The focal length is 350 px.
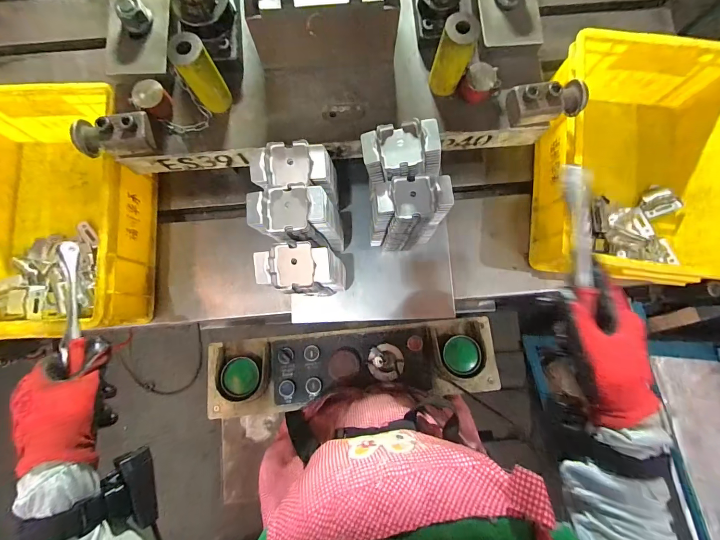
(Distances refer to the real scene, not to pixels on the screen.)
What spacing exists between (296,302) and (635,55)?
0.639 m

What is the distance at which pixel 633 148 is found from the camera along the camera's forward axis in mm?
602

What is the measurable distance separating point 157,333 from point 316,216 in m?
1.317

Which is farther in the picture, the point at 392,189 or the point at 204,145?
the point at 204,145

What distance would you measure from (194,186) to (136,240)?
0.425 ft

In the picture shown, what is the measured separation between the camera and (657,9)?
644mm

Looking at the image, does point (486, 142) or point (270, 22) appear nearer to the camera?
point (270, 22)

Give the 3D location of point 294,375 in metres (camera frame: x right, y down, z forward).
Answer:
(-0.127, 0.206, 0.687)

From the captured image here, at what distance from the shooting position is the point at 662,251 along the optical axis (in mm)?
585

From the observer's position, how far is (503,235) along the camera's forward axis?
1.981 feet

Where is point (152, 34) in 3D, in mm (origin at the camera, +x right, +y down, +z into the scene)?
(-280, -316, 475)

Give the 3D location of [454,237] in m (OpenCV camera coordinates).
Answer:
(0.162, -0.056, 0.605)

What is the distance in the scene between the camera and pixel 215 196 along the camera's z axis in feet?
2.012

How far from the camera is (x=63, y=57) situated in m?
0.636

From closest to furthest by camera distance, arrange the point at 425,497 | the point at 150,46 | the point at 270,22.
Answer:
the point at 425,497 < the point at 270,22 < the point at 150,46

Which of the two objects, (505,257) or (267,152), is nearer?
(267,152)

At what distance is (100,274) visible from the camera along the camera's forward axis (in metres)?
0.453

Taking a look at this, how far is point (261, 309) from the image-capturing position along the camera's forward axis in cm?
57.6

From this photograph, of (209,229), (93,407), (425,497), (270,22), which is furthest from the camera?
(209,229)

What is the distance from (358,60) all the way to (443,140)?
0.159 metres

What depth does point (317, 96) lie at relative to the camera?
48.8 cm

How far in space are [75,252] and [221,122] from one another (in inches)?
9.70

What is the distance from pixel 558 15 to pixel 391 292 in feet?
2.149
